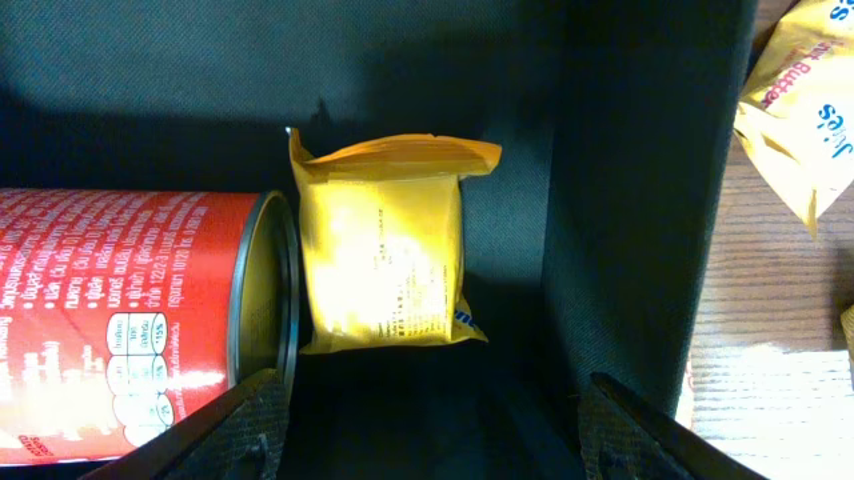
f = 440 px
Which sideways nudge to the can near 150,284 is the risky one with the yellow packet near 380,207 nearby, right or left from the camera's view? Right.
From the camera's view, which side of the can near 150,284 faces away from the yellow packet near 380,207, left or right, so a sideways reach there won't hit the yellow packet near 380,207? Left.
